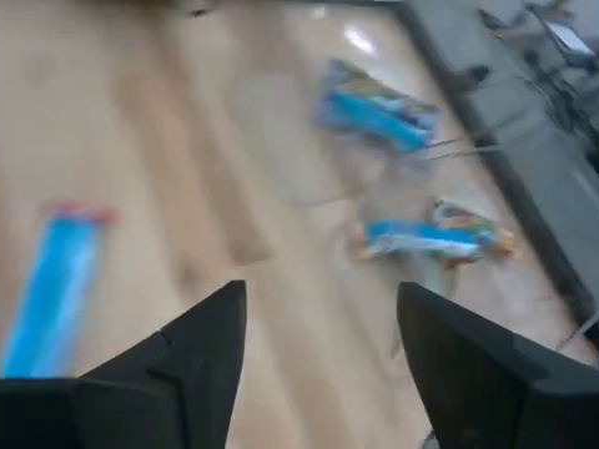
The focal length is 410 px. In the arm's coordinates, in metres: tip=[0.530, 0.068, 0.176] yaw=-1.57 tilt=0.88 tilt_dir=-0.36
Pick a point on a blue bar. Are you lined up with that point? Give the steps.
Blue bar: at (53, 289)
Going straight down, the gripper lands at: (188, 369)
Error right in the image ~ -0.088 m
Error up in the image ~ 0.038 m
Image right, in the arm's axes = (cos(yaw), sin(yaw)) = (cos(-1.57), sin(-1.57)) = (0.001, -1.000)
Image up, in the arm's axes = (-sin(yaw), cos(yaw)) = (1.000, 0.001)
Move = error right * image right + error up * image up = -0.088 * (0.001, -1.000) + 0.038 * (1.000, 0.001) = (0.038, 0.088) m
Target = tip + move = (0.530, 0.068) + (0.038, 0.088) = (0.568, 0.156) m
Distance to move = sqrt(0.038**2 + 0.088**2) = 0.096 m
Lined up (within 0.02 m)? 0.096 >= 0.02, so no
